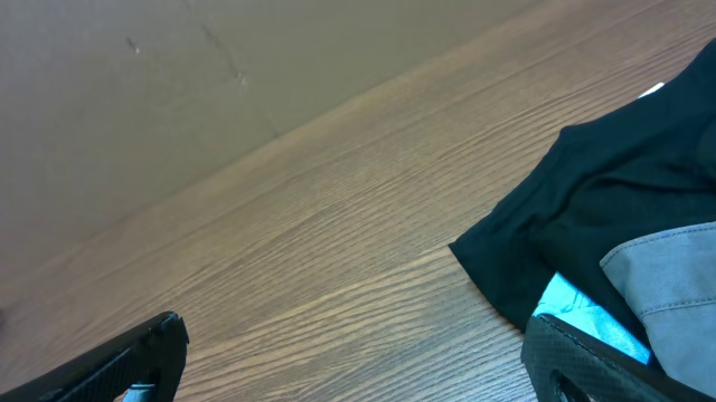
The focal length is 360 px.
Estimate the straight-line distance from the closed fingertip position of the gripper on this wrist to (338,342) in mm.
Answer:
202

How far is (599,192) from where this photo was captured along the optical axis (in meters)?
0.250

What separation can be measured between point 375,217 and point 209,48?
1.219 feet

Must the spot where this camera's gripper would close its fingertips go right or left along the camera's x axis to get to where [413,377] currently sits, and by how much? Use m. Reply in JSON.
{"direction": "right", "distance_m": 0.039}

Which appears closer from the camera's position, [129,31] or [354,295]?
[354,295]

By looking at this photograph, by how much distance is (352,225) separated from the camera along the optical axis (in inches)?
14.78

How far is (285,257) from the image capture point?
385mm

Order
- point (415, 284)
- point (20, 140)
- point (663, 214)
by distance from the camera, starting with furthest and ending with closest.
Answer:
point (20, 140), point (415, 284), point (663, 214)

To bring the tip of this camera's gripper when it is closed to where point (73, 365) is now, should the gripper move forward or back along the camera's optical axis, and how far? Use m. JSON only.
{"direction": "back", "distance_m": 0.031}

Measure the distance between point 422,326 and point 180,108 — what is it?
1.670 ft

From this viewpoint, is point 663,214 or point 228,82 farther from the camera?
point 228,82

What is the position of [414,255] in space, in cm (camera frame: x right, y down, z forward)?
(5.1, 4.8, 31.1)

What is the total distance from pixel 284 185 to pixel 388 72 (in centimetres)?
26.1

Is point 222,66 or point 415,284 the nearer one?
point 415,284

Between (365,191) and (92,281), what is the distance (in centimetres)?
45.3

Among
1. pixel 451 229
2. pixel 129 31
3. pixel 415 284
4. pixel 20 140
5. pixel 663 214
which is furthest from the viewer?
pixel 20 140

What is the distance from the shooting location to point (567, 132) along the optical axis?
1.043ft

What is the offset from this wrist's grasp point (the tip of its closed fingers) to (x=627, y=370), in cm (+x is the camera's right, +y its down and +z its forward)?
(4.8, -0.5, -3.2)

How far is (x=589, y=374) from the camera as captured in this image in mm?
70

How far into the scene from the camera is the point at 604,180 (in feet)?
0.833

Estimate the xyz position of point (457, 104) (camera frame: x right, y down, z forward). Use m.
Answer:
(0.128, -0.119, 0.455)

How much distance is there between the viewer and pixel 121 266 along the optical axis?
0.539m

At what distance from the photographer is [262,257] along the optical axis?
40.3 cm

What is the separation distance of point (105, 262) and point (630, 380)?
2.232ft

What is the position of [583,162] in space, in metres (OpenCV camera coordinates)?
(0.176, -0.028, 0.277)

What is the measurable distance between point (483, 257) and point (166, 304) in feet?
1.186

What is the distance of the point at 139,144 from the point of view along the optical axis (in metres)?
0.596
